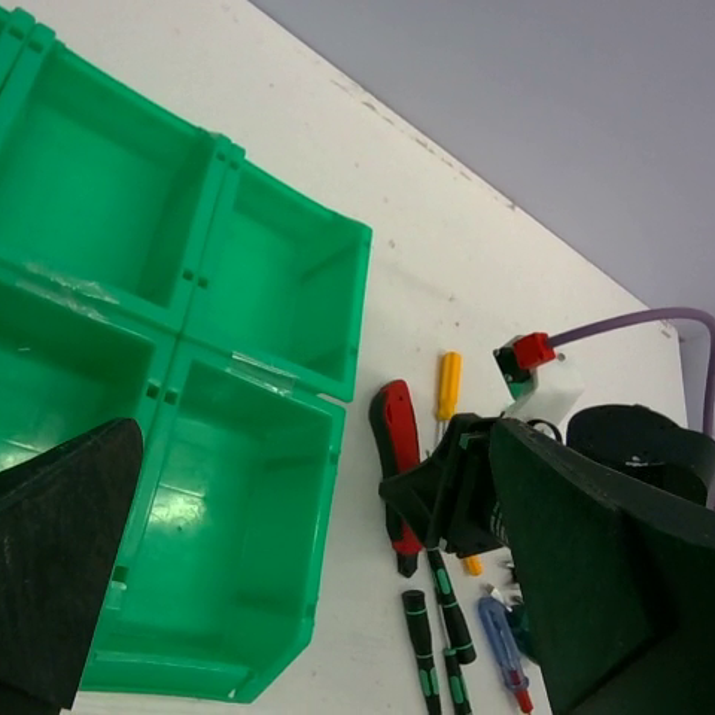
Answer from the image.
To place the red-and-black tool handle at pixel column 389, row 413 at the green container tray at pixel column 207, row 614, which direction across the image would it travel, left or right?
Answer:
left
On the screen, which way vertically is the green container tray at pixel column 207, row 614 from the red-and-black tool handle? Up or down?
Answer:
down
